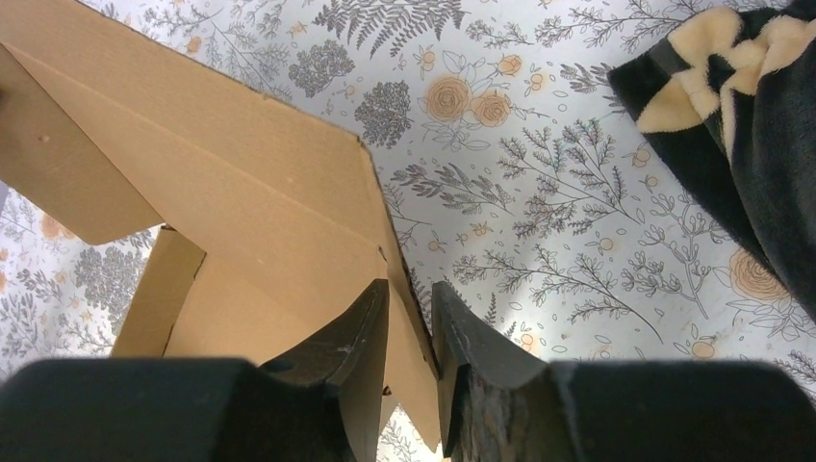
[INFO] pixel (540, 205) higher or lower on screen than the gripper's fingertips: higher
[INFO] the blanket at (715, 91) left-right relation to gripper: right
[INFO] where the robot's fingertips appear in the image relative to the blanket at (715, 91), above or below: below
